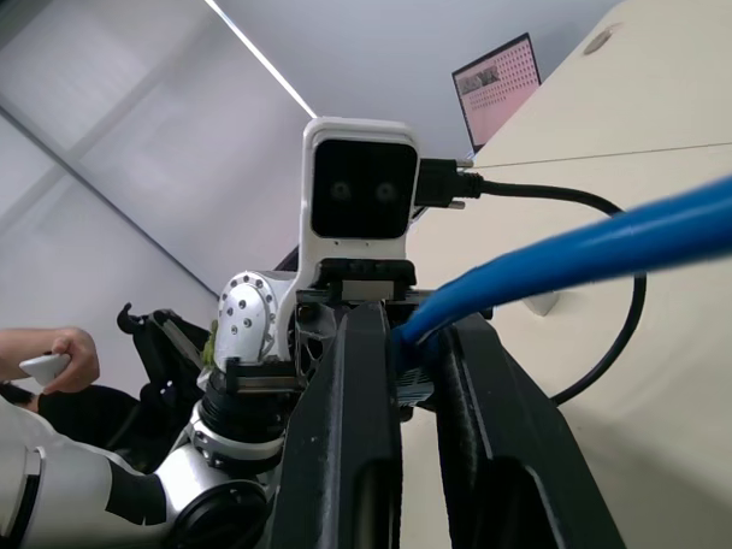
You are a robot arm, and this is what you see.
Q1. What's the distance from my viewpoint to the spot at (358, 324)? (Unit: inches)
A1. 3 inches

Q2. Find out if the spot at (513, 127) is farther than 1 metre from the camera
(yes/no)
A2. no

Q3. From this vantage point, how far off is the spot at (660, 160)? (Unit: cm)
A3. 39 centimetres

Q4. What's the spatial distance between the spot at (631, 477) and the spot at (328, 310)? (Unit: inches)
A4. 7 inches

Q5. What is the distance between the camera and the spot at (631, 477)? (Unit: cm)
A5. 23 centimetres

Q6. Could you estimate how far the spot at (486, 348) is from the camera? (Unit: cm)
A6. 7 centimetres

